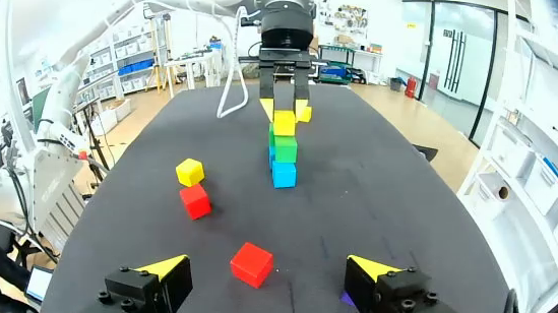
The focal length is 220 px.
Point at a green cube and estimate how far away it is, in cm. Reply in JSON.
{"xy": [286, 145], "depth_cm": 29.5}
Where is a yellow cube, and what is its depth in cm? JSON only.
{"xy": [191, 170], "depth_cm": 29.9}
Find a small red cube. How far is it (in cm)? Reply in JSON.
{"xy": [195, 200], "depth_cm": 25.1}
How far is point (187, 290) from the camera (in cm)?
9.7
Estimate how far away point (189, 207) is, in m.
0.25
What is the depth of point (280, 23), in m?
0.22
